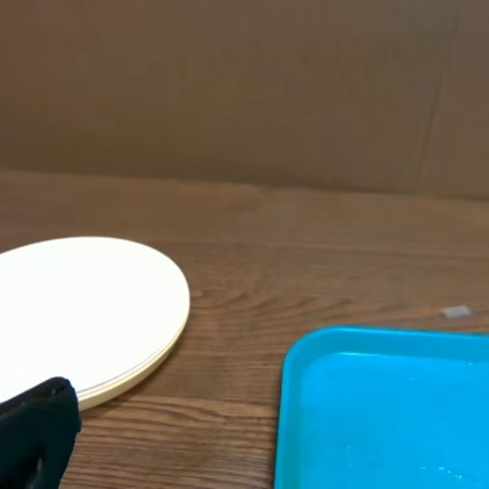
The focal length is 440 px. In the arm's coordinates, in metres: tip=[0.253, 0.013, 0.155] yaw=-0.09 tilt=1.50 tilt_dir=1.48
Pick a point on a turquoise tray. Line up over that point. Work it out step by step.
Turquoise tray: at (393, 393)
Going straight down, the gripper lands: below the image
Error right in the image ≈ 0.083 m
Error up in the image ≈ 0.150 m
Image right, in the arm's axes = (cos(yaw), sin(yaw)) = (cos(-0.09), sin(-0.09)) = (0.996, -0.090)
Image up, in the arm's axes = (-sin(yaw), cos(yaw)) = (0.090, 0.996)
Move = error right × image right + error up × image up = 0.083 × (0.996, -0.090) + 0.150 × (0.090, 0.996) = (0.096, 0.142) m
Goal = tip + move = (0.253, 0.013) + (0.096, 0.142) = (0.349, 0.155) m
Distance to move = √(0.096² + 0.142²) = 0.171 m
Lined up before the move (within 0.02 m)? 0.171 ≥ 0.02, so no
